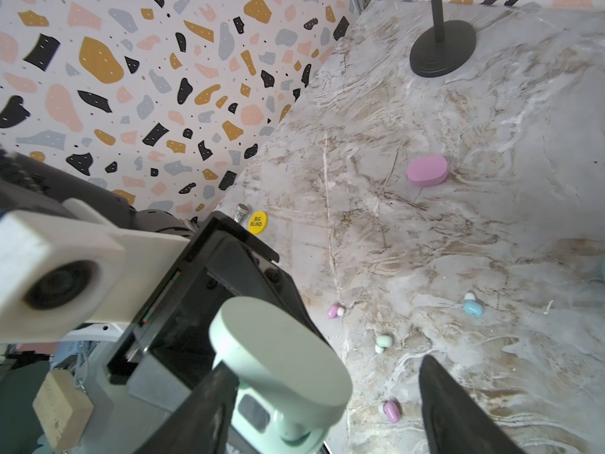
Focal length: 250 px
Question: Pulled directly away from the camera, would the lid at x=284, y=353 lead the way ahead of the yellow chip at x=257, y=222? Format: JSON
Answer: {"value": "no"}

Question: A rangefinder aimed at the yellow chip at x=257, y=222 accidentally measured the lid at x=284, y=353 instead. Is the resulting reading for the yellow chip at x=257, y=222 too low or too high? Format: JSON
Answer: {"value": "too low"}

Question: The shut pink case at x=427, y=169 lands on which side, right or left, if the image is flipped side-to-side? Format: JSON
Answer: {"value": "left"}

